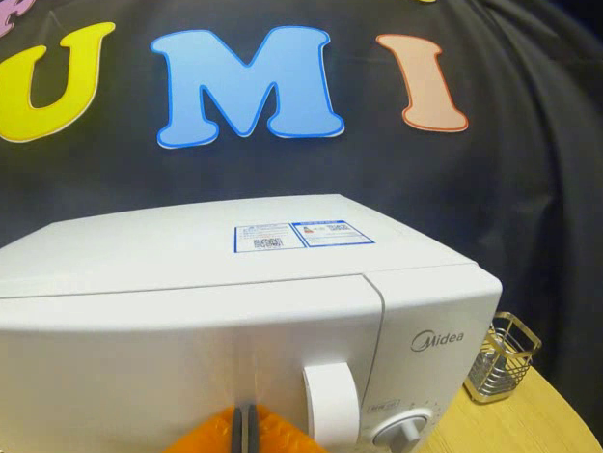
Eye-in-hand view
<question>Which is farther away in this picture, the microwave at (162, 341) or pixel (473, 302)?</question>
<answer>Pixel (473, 302)</answer>
<question>I'd like the distance from the camera to the timer knob at (401, 431). Measure in meters.</question>
<answer>~0.140 m</answer>
<question>Pixel (260, 49) and pixel (317, 424): which one is nearer to the camera?</question>
<answer>Pixel (317, 424)</answer>
<question>What's the z-distance of pixel (169, 436) from the camera? Measure in meters.</question>
<answer>~0.119 m</answer>
